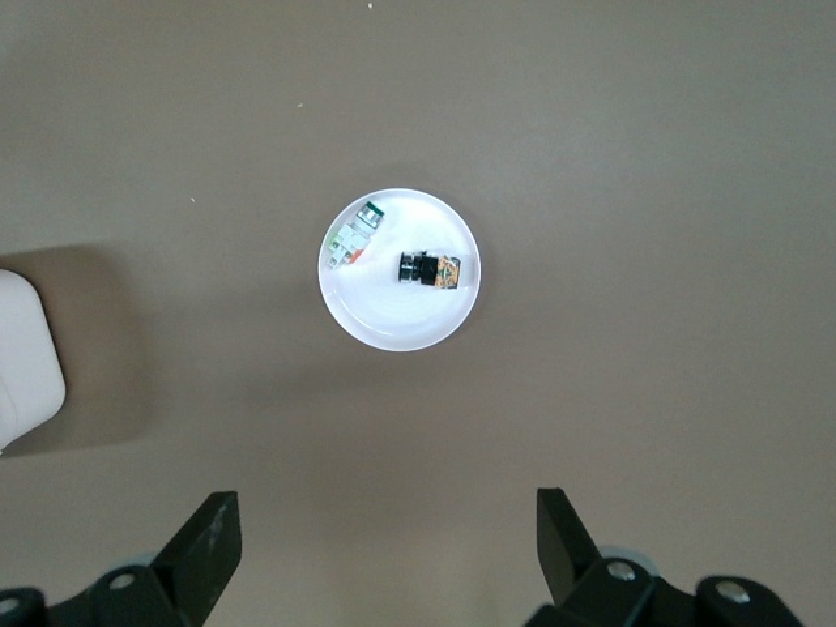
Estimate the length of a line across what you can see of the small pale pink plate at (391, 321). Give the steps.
Physical size ≈ 18.6 cm
Edge pixels: (363, 342), (436, 198)
Size in the image = √((436 - 363)² + (342 - 198)²) = 161 px
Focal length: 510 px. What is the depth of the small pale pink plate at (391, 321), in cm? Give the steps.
Depth = focal length × physical size / size in the image = 510 × 18.6 / 161 = 58.9 cm
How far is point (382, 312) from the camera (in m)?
0.60
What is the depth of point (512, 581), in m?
0.65
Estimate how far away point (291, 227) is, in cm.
58.7
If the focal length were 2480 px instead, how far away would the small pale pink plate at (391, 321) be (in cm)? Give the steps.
Depth = focal length × physical size / size in the image = 2480 × 18.6 / 161 = 286.5 cm
